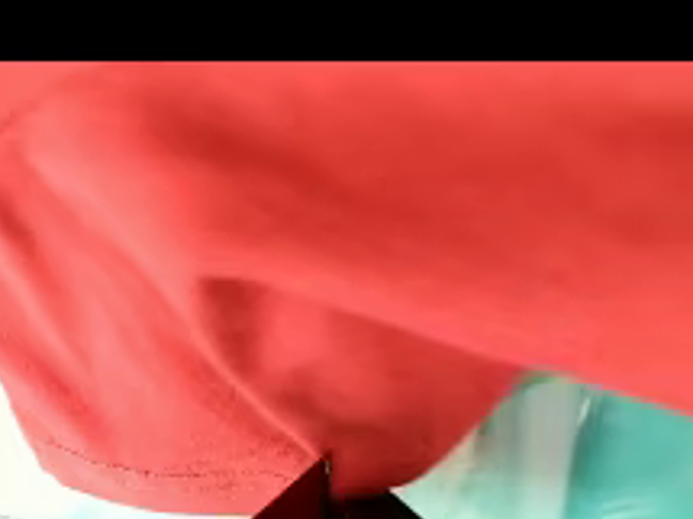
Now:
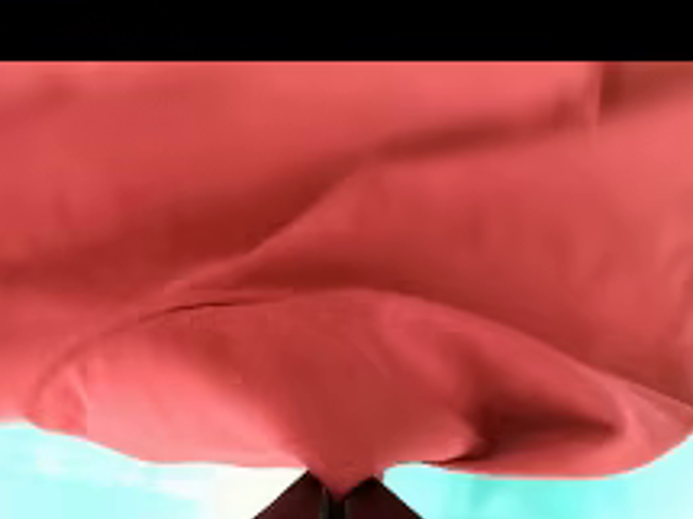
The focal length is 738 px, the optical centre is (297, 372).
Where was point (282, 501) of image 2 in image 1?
on the gripper
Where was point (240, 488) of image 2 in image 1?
out of view
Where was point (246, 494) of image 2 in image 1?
out of view
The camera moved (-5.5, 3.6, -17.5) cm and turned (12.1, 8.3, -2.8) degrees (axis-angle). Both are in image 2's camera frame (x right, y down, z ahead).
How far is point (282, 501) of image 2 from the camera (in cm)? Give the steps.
In image 1: it moves with the camera, so can't triangulate
Depth ≈ 14.0 cm
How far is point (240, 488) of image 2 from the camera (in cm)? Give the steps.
In image 1: out of view, so can't triangulate
Depth ≈ 39.3 cm
